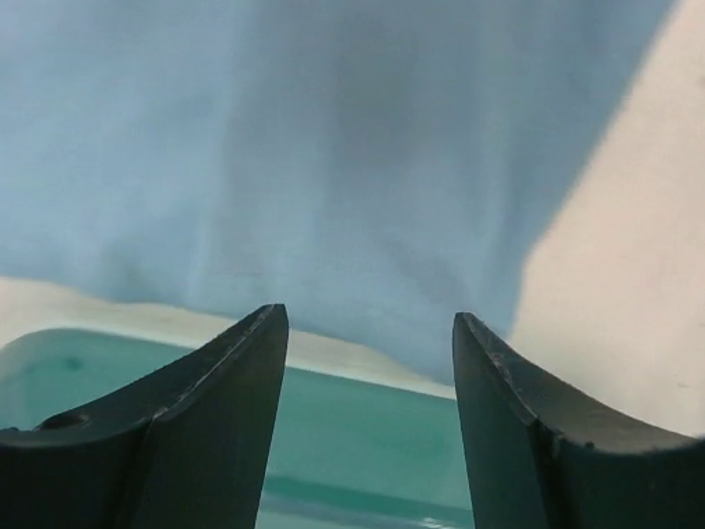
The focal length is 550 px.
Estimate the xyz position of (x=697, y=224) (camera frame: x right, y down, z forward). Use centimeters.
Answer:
(13.1, -1.5, 19.8)

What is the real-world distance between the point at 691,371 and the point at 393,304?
143 millimetres

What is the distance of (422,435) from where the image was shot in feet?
0.928

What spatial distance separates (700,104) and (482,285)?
102 millimetres

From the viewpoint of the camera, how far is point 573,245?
0.209 meters

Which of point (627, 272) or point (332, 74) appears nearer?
point (332, 74)

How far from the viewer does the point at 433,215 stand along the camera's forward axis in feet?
0.684

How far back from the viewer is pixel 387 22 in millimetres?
170

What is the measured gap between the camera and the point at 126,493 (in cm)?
6.5

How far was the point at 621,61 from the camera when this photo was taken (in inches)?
6.60

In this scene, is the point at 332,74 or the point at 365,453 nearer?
the point at 332,74

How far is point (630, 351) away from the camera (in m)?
0.238

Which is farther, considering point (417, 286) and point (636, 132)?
point (417, 286)

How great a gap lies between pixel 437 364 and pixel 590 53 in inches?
5.84

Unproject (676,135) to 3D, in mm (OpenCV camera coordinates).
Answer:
(111, -44, 179)

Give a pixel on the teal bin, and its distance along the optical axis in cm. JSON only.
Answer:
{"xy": [362, 449], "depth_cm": 29.4}

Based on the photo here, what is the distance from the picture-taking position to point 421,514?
330mm

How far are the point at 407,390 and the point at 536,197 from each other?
118mm
